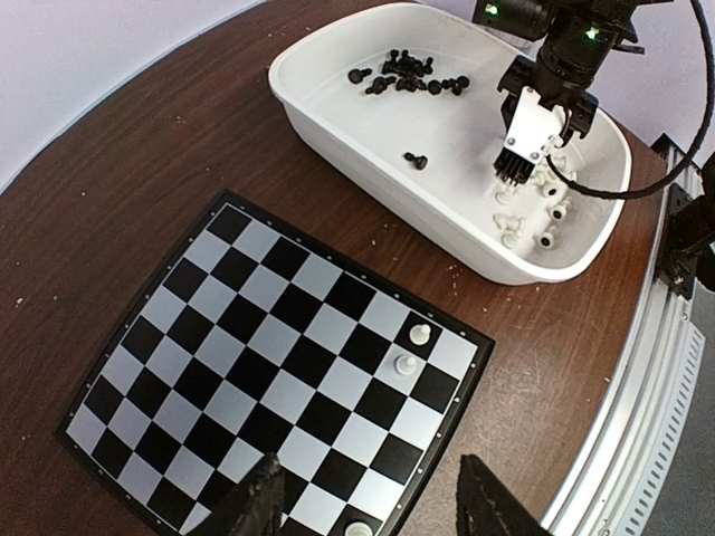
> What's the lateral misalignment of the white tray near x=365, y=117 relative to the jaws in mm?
left: 7 mm
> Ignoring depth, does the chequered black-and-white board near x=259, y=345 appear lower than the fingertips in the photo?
no
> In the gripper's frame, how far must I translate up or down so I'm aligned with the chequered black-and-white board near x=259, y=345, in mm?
down: 76 mm
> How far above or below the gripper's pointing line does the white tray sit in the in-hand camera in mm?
up: 89 mm
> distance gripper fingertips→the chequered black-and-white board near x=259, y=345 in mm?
206 mm
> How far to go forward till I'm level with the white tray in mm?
376 mm
